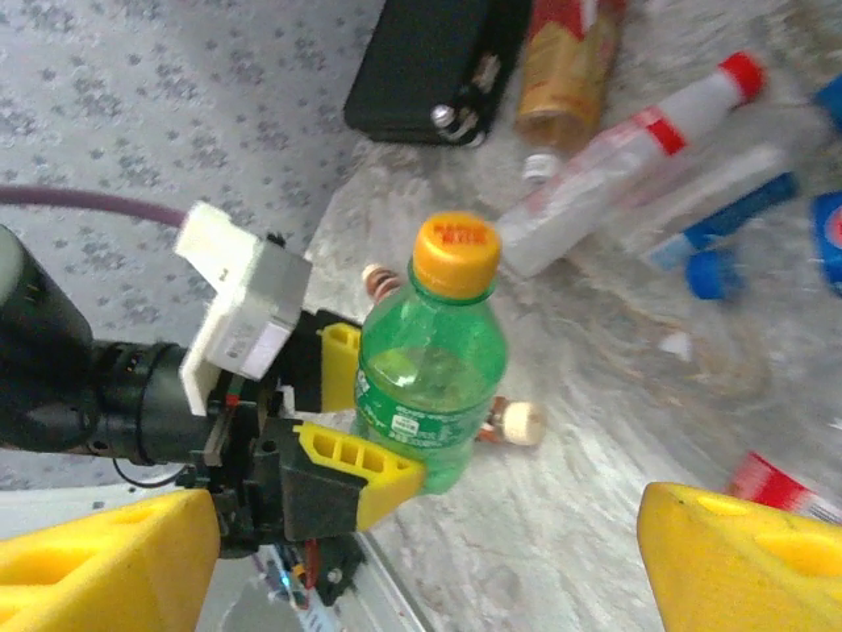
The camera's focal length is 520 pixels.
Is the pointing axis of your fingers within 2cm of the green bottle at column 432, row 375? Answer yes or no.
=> No
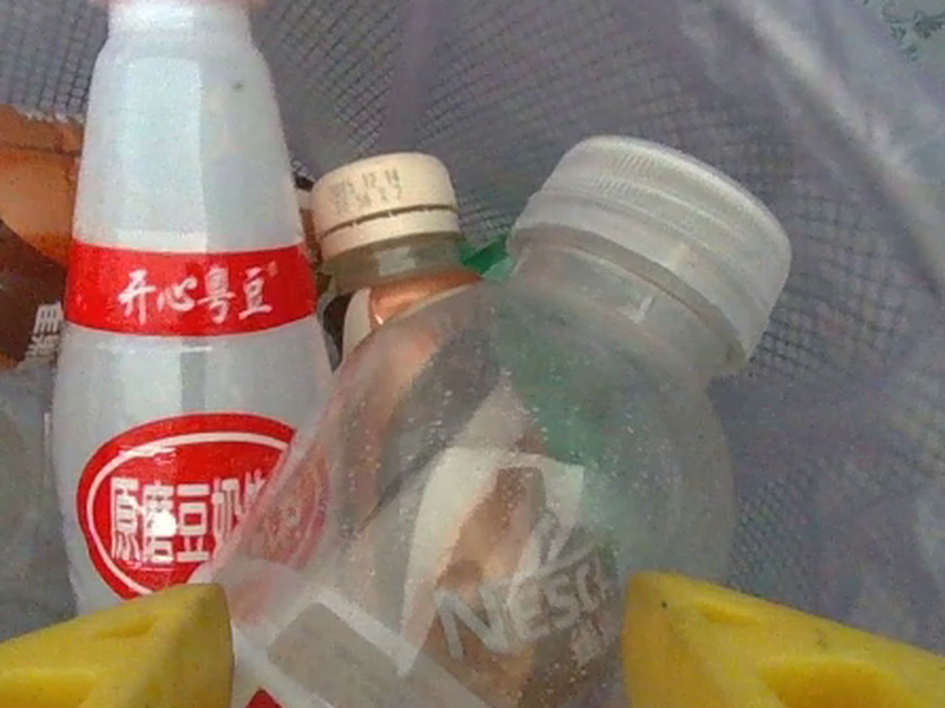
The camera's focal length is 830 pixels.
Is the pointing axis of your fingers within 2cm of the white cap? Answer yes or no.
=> No
